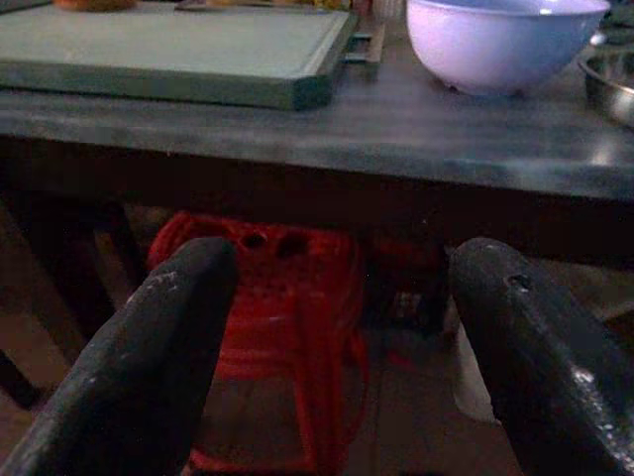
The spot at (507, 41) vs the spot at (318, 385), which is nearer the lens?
spot at (507, 41)

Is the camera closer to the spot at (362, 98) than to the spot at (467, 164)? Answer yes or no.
no

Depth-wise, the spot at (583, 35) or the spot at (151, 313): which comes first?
spot at (151, 313)

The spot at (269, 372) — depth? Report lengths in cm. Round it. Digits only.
51

